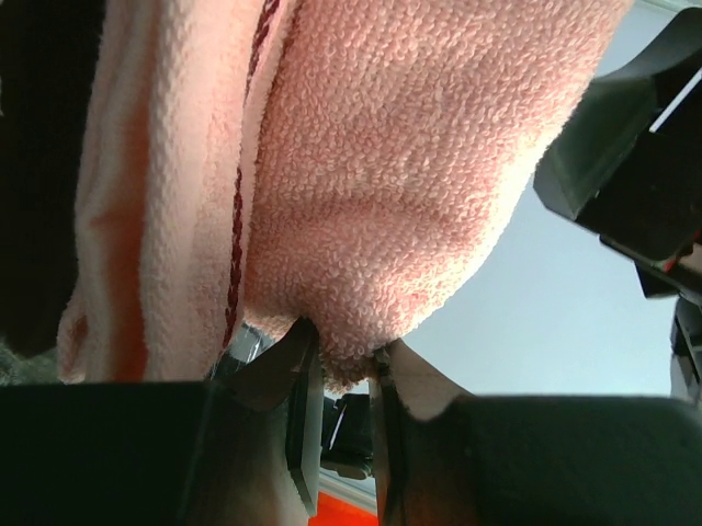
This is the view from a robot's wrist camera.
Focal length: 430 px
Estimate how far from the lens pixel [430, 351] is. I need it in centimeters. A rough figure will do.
78
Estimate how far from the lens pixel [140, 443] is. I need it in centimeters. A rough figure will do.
3
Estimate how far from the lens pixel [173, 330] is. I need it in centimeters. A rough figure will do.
11
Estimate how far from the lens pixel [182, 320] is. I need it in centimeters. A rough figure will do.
11
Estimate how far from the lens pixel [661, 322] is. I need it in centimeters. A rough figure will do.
71
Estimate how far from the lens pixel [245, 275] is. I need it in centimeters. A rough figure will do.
13
